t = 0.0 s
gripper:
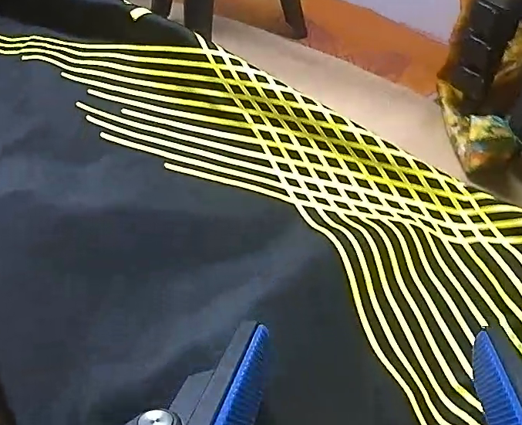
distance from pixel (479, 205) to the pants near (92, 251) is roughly 161mm
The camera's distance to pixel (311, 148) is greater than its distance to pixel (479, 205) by 37mm.
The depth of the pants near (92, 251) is 183mm.
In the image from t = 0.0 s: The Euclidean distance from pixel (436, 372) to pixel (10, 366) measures 152mm.
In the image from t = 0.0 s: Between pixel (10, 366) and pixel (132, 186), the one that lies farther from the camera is pixel (132, 186).
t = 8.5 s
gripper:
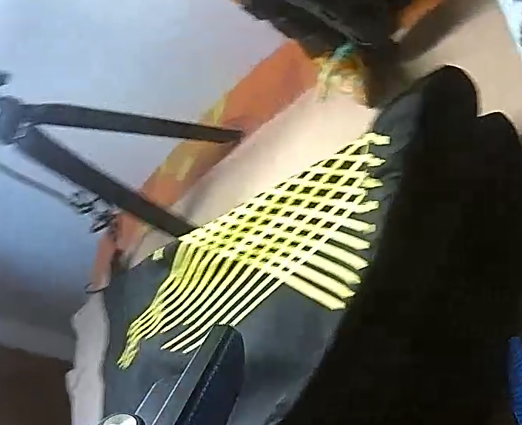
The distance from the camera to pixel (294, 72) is 312mm.
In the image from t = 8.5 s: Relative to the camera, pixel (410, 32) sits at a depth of 222mm.
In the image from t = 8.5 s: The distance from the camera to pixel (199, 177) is 397mm.
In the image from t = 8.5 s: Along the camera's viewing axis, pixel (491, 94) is 170mm out.
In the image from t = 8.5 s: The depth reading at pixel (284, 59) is 330mm.
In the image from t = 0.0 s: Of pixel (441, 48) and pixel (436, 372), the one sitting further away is pixel (441, 48).
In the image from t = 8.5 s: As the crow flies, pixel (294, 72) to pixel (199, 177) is 129mm.
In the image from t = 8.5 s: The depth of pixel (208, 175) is 379mm.
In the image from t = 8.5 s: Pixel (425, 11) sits 216mm from the camera.
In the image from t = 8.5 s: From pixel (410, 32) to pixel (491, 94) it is 71mm.
